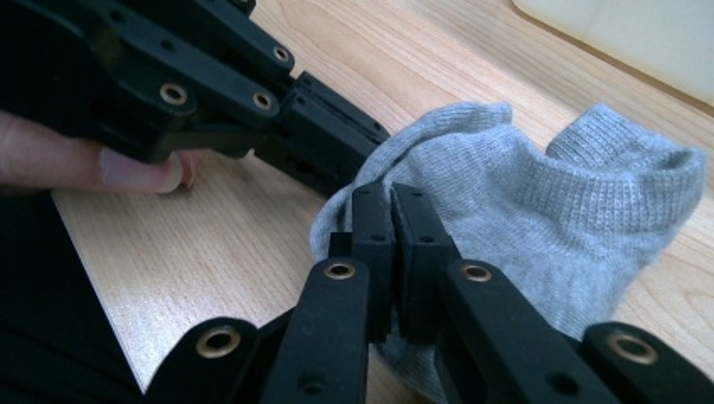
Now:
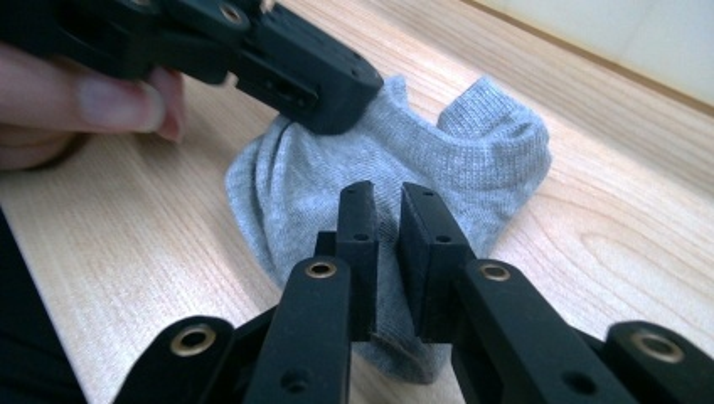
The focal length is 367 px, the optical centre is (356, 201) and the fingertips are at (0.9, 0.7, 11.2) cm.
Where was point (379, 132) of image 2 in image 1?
[481, 173]
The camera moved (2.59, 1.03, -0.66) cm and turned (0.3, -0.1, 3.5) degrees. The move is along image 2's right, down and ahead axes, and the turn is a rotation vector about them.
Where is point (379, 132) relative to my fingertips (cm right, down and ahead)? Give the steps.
Match in image 1: (481, 173)
Lens distortion: small
Corrected for the turn = (481, 173) rotated by (-0.3, 0.1, -3.5) degrees = (480, 167)
Parallax in x = 480 - 379 = 101 px
Pixels from centre = 480 - 356 = 124 px
Depth = (focal length * move right - pixels from centre * move ahead) / parallax = (367 * 2.59 - 124 * (-0.66)) / 101 = (950.53 - (-81.84)) / 101 = 1032.37 / 101 = 10.2 cm
Right of the camera = (x - centre x) * depth / focal length = (379 - 356) * 10.2 / 367 = 0.6 cm
Down from the camera = (y - centre y) * depth / focal length = (132 - 201) * 10.2 / 367 = -1.9 cm
From the fingertips = (right, down, depth) - fingertips = (0.6, -1.9, 10.2) - (0.9, 0.7, 11.2) = (-0.3, -2.6, -1.0) cm
Would the fingertips close on that exact spot? no
